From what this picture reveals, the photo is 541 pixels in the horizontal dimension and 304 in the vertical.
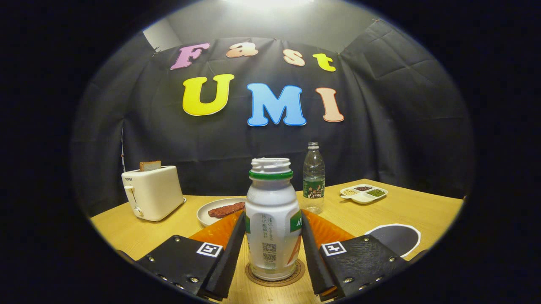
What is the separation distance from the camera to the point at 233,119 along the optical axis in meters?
0.67

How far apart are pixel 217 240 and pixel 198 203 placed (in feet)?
1.44

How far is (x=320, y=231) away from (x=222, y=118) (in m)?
0.71

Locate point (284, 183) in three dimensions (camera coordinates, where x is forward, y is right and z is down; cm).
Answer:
(10.7, 0.8, 2.4)

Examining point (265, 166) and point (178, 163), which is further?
point (178, 163)

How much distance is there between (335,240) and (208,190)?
69.8 centimetres

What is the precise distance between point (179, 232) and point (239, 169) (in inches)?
18.92

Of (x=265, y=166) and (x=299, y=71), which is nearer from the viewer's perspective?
(x=265, y=166)

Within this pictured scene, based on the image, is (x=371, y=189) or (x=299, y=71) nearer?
(x=371, y=189)

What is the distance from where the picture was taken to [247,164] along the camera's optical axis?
0.68 m

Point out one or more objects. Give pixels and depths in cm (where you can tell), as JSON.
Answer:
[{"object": "table", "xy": [405, 207]}, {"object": "clear water bottle", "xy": [313, 179]}, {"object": "round coaster", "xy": [275, 283]}, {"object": "white bottle", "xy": [272, 219], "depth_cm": 9.8}, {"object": "plate", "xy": [203, 215], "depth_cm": 30.3}]

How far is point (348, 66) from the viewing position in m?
0.74

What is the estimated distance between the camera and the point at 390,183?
62.5 centimetres

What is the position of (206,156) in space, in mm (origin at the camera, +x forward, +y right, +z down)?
(640, -341, -8)

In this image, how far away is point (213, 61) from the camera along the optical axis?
24.90 inches

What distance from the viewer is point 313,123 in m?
0.74

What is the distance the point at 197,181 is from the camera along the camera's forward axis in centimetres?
63.3

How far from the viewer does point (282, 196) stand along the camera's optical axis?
0.343 ft
